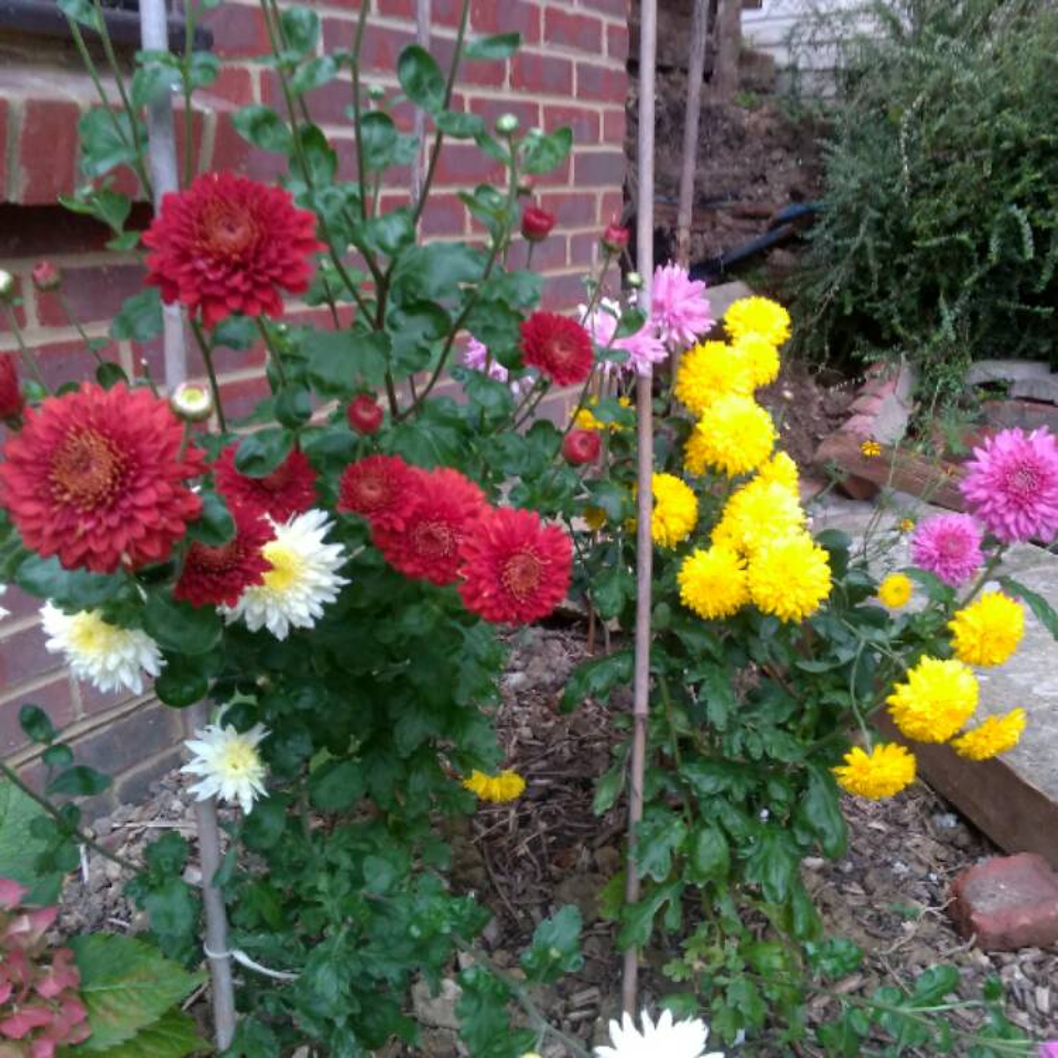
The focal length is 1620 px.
Q1. Work out how far the white chrysanthemum flower seen at (294, 577) is from the red flower cluster seen at (460, 538). Tell me briefly.
A1. Roughly 10.7 cm in a straight line.

Q2. Looking at this photo, what's the depth of the white chrysanthemum flower seen at (294, 577)? Tell me briefly.
A2. Looks like 99.8 cm.

Q3. does the red flower cluster seen at (460, 538) sit further than 50 cm away from the lens
A3. yes

